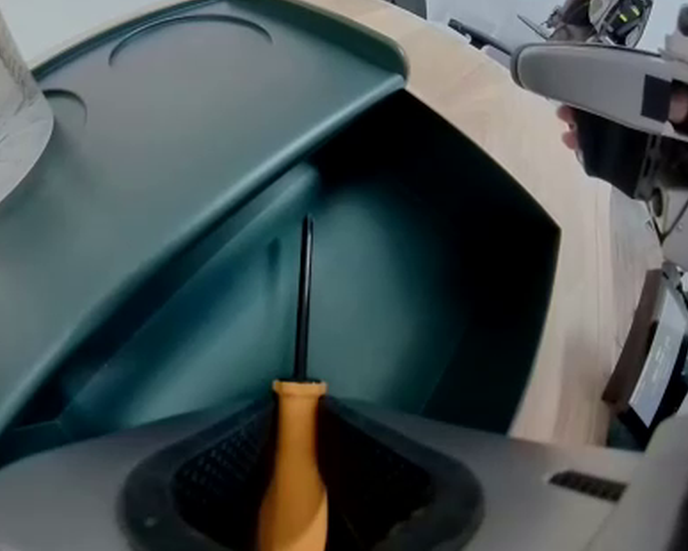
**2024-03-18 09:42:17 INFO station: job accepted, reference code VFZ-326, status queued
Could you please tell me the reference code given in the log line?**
The reference code is VFZ-326.

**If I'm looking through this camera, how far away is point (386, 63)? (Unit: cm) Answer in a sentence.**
It's roughly 11.4 cm from the lens.

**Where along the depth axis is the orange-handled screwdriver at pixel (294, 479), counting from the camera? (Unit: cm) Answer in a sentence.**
The depth is 9.1 cm.

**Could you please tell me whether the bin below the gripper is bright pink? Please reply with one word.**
No

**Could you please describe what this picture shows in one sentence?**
A wrist-camera view shows a gripper holding an orange-handled screwdriver over a dark green bin on a light wooden table, with another robotic arm or gripper at the upper right.

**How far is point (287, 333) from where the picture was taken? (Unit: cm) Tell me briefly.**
Estimated at 12.0 cm.

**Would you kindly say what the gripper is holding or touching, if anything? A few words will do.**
A screwdriver with an orange handle

